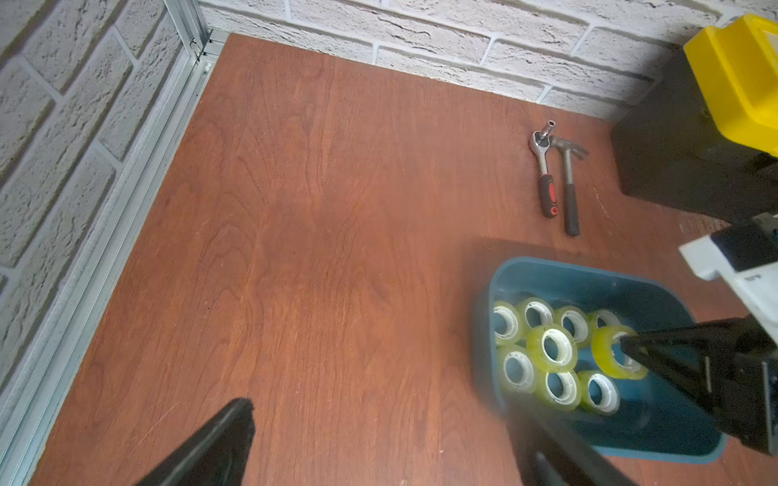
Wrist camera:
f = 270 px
Before approaching the teal storage box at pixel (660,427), the arm must first move 305 millimetres to the right and 212 millimetres down.
The gripper's remaining advance to be level with the teal storage box is 121 millimetres.
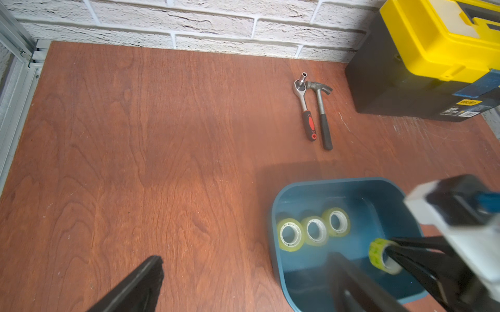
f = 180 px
Before approaching the hammer, the arm must first move 175 millimetres to the right and 43 millimetres up.
The gripper's remaining advance to be level with the hammer is 392 millimetres.
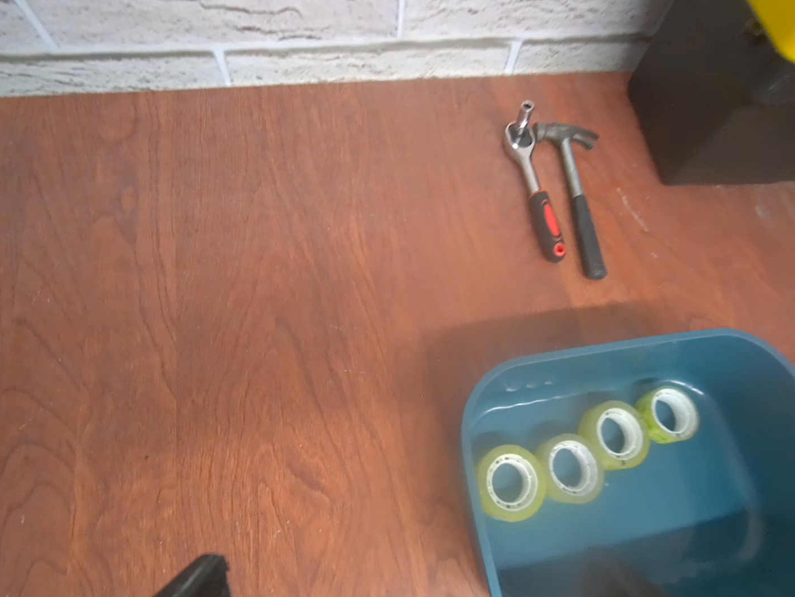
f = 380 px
Before approaching the hammer, the arm must first move 160 millimetres to the right and 93 millimetres up.
The gripper's remaining advance to be level with the hammer is 377 millimetres.
